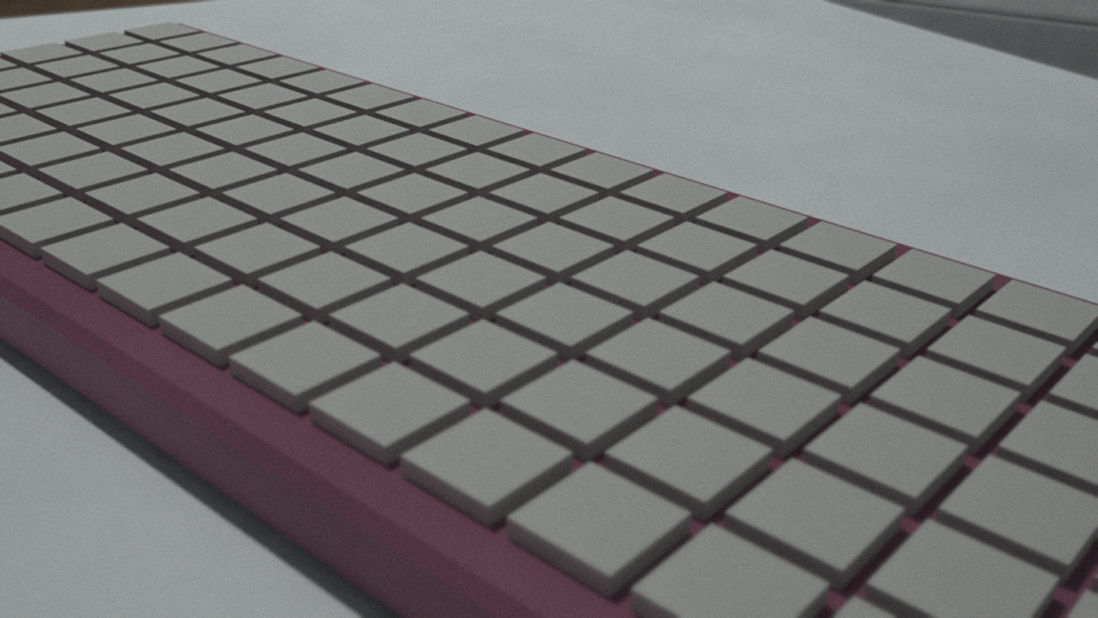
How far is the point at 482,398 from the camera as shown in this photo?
0.165m

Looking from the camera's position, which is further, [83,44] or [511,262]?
[83,44]

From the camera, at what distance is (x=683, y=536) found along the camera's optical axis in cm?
14.1

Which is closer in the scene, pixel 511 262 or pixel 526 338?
pixel 526 338

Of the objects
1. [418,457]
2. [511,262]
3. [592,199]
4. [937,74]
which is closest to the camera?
[418,457]

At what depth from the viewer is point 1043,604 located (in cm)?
12.9

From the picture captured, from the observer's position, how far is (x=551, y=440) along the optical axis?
158mm

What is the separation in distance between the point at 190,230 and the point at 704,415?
106mm

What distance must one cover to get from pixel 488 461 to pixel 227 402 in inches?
1.67

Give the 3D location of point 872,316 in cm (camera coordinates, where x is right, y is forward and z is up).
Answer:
(5.3, 18.9, -0.1)

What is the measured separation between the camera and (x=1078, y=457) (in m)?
0.153

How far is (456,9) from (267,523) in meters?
0.329

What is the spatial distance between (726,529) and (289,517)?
0.059 metres

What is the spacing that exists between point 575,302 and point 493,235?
3.1 centimetres

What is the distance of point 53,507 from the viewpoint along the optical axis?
0.166 metres

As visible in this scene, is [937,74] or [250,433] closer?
[250,433]

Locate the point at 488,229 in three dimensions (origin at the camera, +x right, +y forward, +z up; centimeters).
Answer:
(-1.2, 21.7, 1.5)

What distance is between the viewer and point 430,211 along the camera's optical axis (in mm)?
227

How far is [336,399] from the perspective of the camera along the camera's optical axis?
6.36 inches

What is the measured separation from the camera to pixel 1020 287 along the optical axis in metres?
0.200

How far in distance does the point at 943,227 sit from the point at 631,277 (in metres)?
0.104

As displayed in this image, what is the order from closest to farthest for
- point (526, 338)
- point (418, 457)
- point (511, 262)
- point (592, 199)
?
point (418, 457), point (526, 338), point (511, 262), point (592, 199)

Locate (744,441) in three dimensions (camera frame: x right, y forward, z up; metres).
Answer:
(0.026, 0.155, -0.018)
